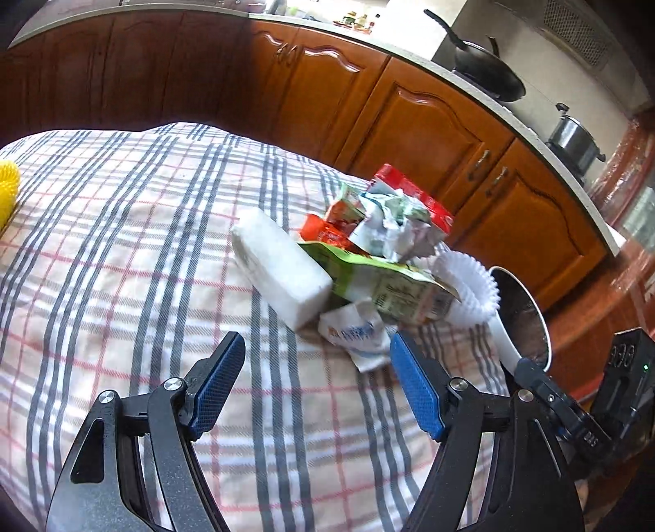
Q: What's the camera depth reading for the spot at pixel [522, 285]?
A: 35.9 cm
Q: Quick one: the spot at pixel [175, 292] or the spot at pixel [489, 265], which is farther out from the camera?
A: the spot at pixel [489, 265]
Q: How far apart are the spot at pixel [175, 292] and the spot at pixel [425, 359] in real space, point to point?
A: 16.0 cm
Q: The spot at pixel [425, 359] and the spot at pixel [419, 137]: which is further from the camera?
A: the spot at pixel [419, 137]
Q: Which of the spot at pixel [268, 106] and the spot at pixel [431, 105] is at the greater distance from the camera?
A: the spot at pixel [268, 106]
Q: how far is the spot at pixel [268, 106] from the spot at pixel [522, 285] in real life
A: 116.8 cm
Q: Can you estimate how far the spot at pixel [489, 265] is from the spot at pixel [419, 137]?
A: 45.7 cm
